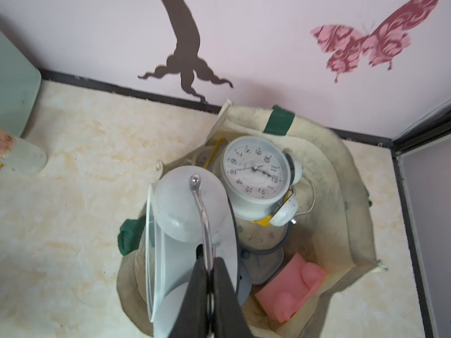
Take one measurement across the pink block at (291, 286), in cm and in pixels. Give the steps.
Physical size ≈ 11.4 cm
Endpoints: (266, 313), (315, 263)
Size in pixels = sqrt((315 - 266)^2 + (313 - 263)^2) = 70 px
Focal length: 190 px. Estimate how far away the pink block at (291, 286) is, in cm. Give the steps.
Depth = focal length * physical size / size in pixels = 190 * 11.4 / 70 = 30.9 cm
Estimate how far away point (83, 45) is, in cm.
44.9
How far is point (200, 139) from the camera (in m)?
0.484
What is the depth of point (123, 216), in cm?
40.7
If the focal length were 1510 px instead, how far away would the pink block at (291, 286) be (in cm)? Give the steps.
Depth = focal length * physical size / size in pixels = 1510 * 11.4 / 70 = 245.9 cm
